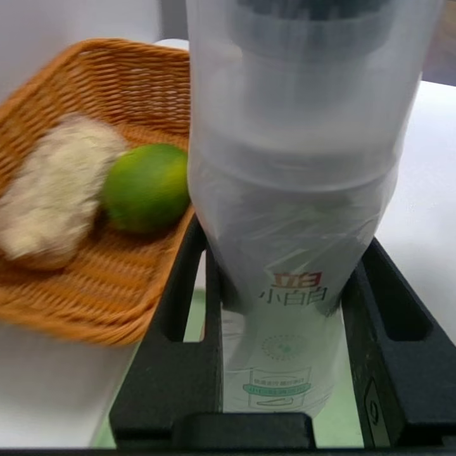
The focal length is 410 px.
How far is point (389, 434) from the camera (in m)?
0.09
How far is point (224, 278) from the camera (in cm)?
12.6
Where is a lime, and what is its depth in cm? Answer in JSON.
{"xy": [147, 186], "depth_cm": 30.2}
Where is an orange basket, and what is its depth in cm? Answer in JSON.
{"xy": [28, 278], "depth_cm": 31.1}
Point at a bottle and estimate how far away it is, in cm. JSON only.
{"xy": [294, 190], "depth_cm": 9.7}
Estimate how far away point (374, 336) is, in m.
0.10
